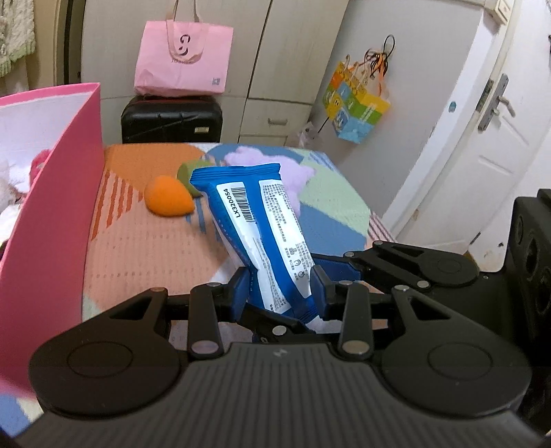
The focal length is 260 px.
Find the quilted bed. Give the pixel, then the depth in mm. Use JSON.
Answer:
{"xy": [144, 248], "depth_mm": 212}

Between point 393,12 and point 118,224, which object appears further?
point 393,12

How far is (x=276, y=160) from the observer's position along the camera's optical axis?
1.023 ft

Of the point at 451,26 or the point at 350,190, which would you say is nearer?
the point at 350,190

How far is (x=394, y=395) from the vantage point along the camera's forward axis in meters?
0.042

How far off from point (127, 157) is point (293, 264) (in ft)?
0.892

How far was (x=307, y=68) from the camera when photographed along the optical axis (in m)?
1.027

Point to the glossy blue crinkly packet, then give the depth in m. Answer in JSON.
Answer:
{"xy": [265, 237], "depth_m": 0.162}

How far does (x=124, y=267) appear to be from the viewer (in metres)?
0.191

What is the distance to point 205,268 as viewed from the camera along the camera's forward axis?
0.218 meters

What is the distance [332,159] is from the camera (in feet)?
3.598

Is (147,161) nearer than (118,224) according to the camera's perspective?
No

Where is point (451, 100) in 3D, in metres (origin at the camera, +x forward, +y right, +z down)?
(0.559, 0.496, -0.320)

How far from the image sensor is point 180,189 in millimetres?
238

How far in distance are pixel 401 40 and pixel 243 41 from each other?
1.934 ft

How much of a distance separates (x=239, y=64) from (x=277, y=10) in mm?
282

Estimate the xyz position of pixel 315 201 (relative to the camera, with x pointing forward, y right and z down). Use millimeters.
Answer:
(337, 50, -16)

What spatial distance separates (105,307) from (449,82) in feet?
2.807

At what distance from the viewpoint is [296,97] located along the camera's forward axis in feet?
3.680
